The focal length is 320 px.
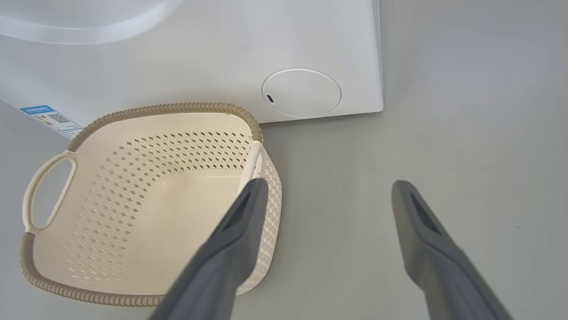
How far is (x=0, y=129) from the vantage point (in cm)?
74.7

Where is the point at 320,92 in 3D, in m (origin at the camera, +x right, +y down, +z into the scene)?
(0.049, -0.091, 0.412)

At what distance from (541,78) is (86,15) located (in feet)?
1.884

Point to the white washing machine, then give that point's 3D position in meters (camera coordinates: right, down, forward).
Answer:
(269,2), at (-0.014, -0.149, 0.289)

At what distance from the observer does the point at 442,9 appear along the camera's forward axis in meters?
0.484

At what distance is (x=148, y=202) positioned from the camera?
1.741ft

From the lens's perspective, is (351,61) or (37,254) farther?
(37,254)

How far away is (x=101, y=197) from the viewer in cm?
47.5

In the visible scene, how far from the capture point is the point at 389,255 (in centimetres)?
37.0

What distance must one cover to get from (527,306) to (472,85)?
283 millimetres

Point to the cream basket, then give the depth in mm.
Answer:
(165,208), 523 mm

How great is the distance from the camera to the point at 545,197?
1.084 feet

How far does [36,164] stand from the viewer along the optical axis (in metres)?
0.659

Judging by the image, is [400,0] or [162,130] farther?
[400,0]

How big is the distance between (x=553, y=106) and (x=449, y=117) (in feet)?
0.426

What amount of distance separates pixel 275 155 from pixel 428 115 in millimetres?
230

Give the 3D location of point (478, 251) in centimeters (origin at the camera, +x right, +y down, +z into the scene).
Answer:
(21.6, 10.2, 33.7)

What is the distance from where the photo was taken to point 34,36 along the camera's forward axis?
380 mm

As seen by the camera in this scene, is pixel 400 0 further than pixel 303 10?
Yes
